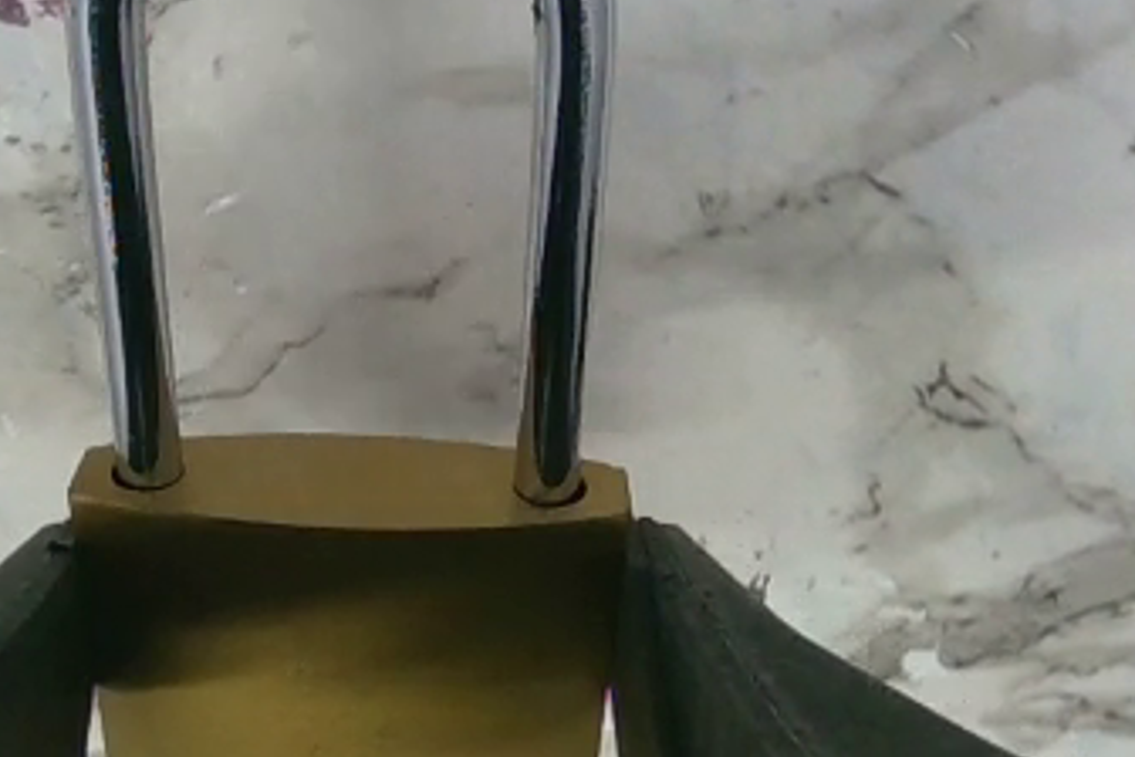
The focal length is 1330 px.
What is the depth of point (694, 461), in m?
0.19
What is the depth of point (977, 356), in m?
0.18
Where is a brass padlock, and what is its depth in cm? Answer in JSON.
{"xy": [366, 623], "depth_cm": 13.9}
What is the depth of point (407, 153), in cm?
16.7
